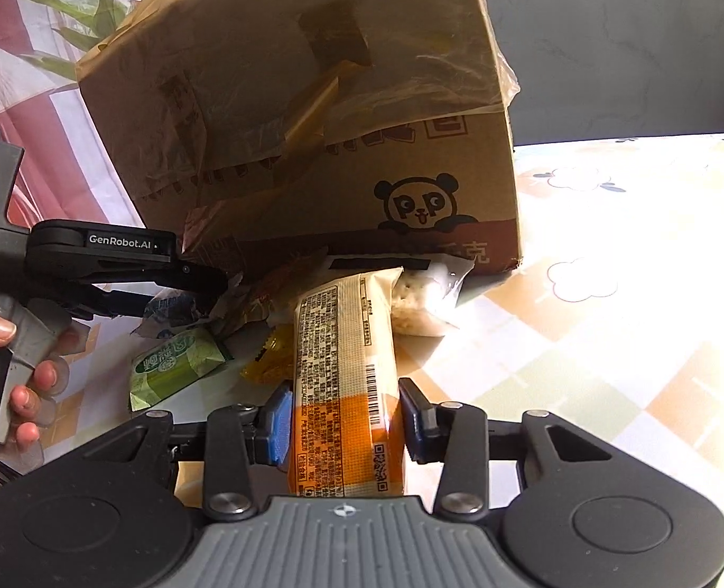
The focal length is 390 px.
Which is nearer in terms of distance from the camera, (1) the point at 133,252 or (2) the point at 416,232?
(1) the point at 133,252

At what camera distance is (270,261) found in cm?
27.7

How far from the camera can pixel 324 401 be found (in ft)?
0.399

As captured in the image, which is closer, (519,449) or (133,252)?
(519,449)

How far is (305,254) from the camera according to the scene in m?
0.259

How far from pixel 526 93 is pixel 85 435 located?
1526mm

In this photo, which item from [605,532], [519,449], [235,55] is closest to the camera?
[605,532]

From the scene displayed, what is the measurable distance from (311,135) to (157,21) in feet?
0.429

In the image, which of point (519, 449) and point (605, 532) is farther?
point (519, 449)

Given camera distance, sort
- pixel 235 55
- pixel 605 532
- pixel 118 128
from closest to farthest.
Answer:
pixel 605 532 → pixel 235 55 → pixel 118 128

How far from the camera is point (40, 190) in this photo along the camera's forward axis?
1.454 ft

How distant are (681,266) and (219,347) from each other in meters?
0.285

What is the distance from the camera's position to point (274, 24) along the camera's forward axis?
0.161 m

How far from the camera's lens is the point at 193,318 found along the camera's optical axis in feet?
0.830

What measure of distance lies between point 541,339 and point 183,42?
253 millimetres

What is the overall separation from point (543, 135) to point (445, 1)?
4.662 feet

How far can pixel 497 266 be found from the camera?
8.53 inches

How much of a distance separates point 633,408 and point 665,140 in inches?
14.07

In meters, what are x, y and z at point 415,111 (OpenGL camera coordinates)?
(0.027, 0.088, -0.175)

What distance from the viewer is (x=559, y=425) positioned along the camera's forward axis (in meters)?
0.081

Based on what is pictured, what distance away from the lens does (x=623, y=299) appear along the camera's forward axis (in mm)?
173

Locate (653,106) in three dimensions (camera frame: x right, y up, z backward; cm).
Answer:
(114.3, 71.8, -108.9)

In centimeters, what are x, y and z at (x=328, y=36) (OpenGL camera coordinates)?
(-1.5, 12.4, -16.1)
